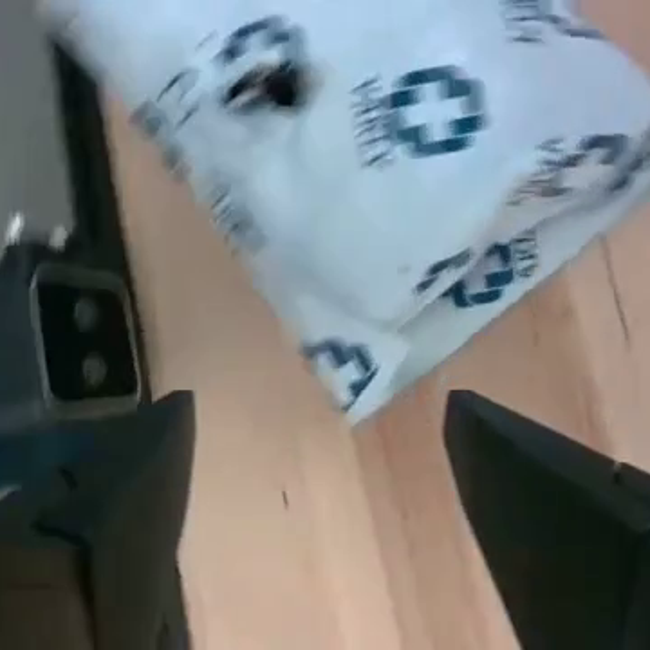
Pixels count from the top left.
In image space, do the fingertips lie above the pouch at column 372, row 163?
No.

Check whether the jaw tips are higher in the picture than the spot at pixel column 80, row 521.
Yes.

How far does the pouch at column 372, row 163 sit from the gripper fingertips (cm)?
6.6 cm.

